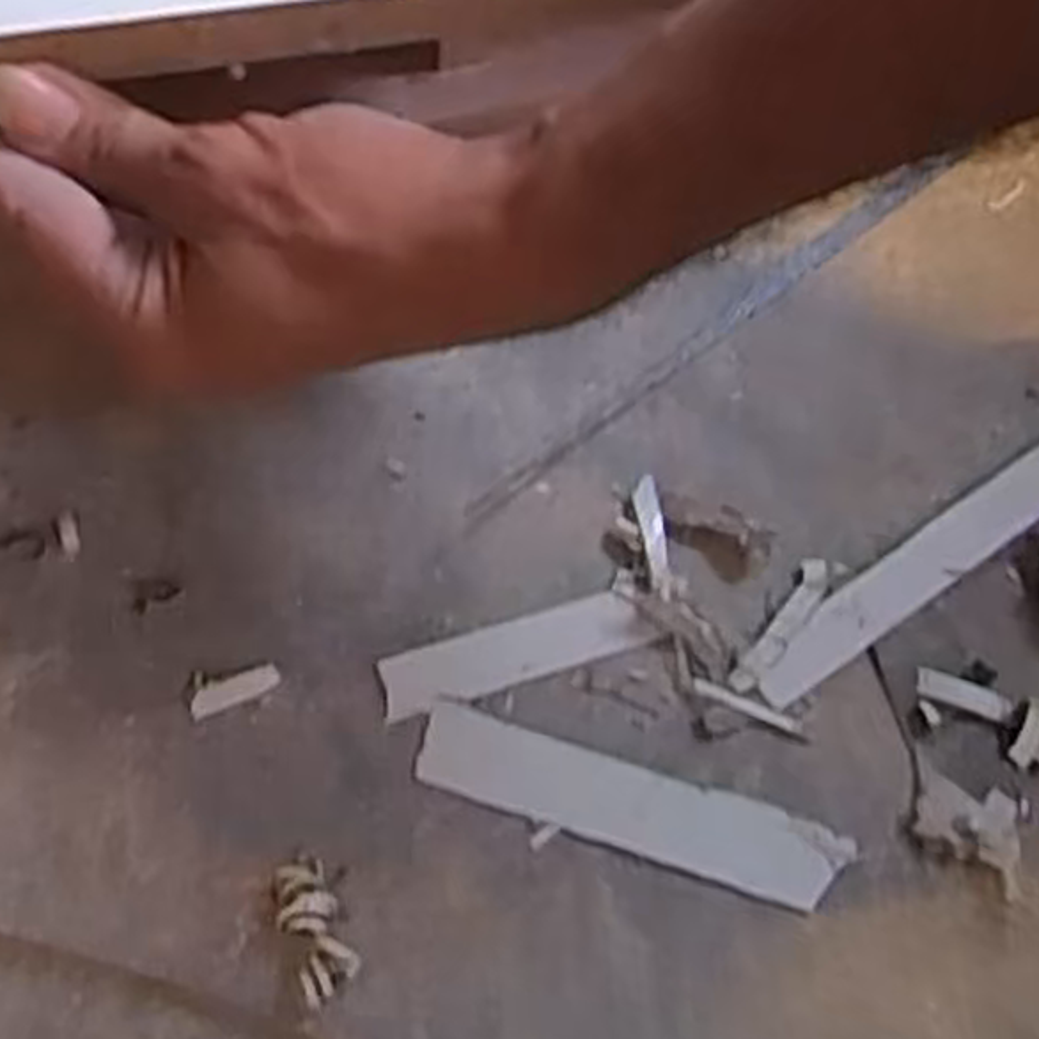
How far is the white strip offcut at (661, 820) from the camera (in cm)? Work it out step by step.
Edge pixels: (422, 736), (837, 875)
Actual size ≈ 13.0 cm
Apparent size = √((837 − 422)² + (875 − 736)²) = 438 px
Focal length ≈ 1340 px
Depth = focal length × actual size ÷ apparent size = 1340 × 13.0 ÷ 438 = 39.8 cm
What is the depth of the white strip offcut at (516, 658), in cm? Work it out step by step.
Edge pixels: (384, 697), (645, 619)
Actual size ≈ 8.4 cm
Apparent size = √((645 − 384)² + (697 − 619)²) = 272 px
Depth = focal length × actual size ÷ apparent size = 1340 × 8.4 ÷ 272 = 41.4 cm
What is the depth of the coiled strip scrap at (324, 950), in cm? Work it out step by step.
Edge pixels: (296, 854), (331, 999)
Actual size ≈ 4.2 cm
Apparent size = √((331 − 296)² + (999 − 854)²) = 149 px
Depth = focal length × actual size ÷ apparent size = 1340 × 4.2 ÷ 149 = 37.8 cm
